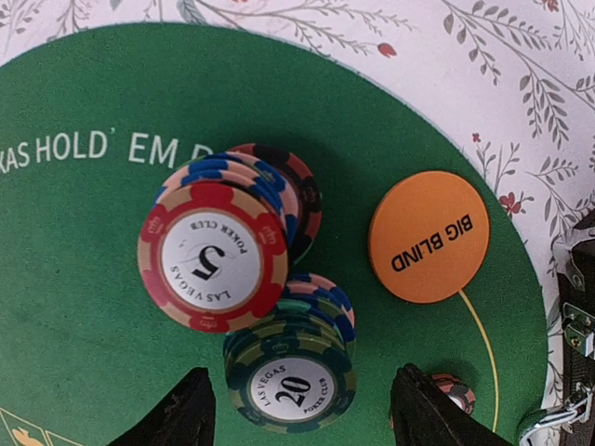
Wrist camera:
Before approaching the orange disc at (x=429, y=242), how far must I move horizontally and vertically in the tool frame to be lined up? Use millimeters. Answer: right 45 millimeters and up 36 millimeters
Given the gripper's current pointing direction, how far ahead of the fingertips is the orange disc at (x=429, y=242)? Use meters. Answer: 0.030 meters
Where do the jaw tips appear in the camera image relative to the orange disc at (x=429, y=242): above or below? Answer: below
